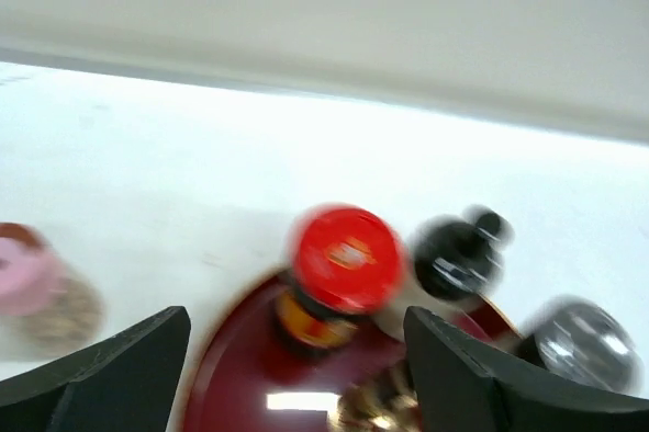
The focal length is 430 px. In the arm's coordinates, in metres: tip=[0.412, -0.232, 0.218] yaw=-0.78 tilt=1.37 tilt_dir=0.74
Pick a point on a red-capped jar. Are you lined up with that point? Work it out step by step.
Red-capped jar: at (346, 258)
Spot straight below the gripper: (246, 411)
Gap right in the picture: about 0.041 m
Gap up in the picture: about 0.063 m
Picture right, in the arm's axes = (cos(yaw), sin(yaw)) = (cos(-0.78), sin(-0.78)) = (0.711, -0.703)
Picture up, in the arm's axes = (-sin(yaw), cos(yaw)) = (0.703, 0.711)
Move = gap right * picture right + gap up * picture up = 0.041 * (0.711, -0.703) + 0.063 * (0.703, 0.711) = (0.073, 0.016) m
Target = tip + move = (0.412, -0.232) + (0.073, 0.016) = (0.485, -0.216) m
Length of the move = sqrt(0.073^2 + 0.016^2) = 0.075 m
Lined up (within 0.02 m)? 0.075 >= 0.02, so no
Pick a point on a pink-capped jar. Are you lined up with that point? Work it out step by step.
Pink-capped jar: at (17, 274)
Spot straight below the gripper: (246, 411)
Gap right in the picture: about -0.139 m
Gap up in the picture: about 0.052 m
Picture right, in the arm's axes = (cos(yaw), sin(yaw)) = (cos(-0.78), sin(-0.78)) = (0.711, -0.703)
Picture up, in the arm's axes = (-sin(yaw), cos(yaw)) = (0.703, 0.711)
Move = gap right * picture right + gap up * picture up = -0.139 * (0.711, -0.703) + 0.052 * (0.703, 0.711) = (-0.062, 0.135) m
Target = tip + move = (0.412, -0.232) + (-0.062, 0.135) = (0.350, -0.097) m
Length of the move = sqrt((-0.062)^2 + 0.135^2) = 0.149 m
Lined up (within 0.02 m)? 0.149 >= 0.02, so no
